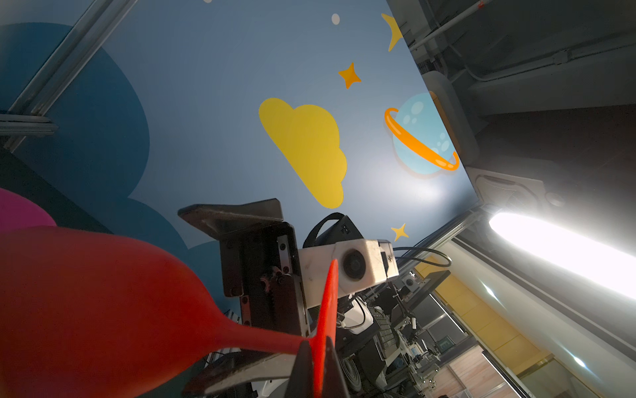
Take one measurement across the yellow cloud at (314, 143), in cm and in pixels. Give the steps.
Actual size: about 17.0 cm
Opposite edges: (289, 162), (337, 127)
Size in the image = sqrt((337 - 289)^2 + (162 - 127)^2) = 59 px
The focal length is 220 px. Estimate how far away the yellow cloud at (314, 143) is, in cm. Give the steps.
Depth = focal length * actual size / size in the image = 220 * 17.0 / 59 = 63.4 cm
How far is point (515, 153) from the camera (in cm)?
221.0
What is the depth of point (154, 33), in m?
0.522
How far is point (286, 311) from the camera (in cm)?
18.8
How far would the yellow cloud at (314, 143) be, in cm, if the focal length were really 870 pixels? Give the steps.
Depth = focal length * actual size / size in the image = 870 * 17.0 / 59 = 250.7 cm
